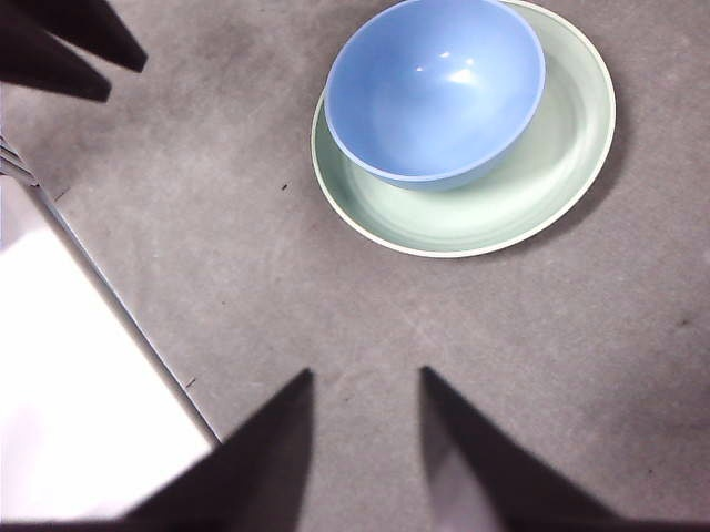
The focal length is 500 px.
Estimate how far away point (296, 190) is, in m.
0.385
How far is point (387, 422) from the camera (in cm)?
31.2
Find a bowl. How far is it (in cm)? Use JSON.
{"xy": [435, 85], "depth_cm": 36.4}
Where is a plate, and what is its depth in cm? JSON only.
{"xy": [484, 216], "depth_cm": 33.1}
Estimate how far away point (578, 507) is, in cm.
6.8
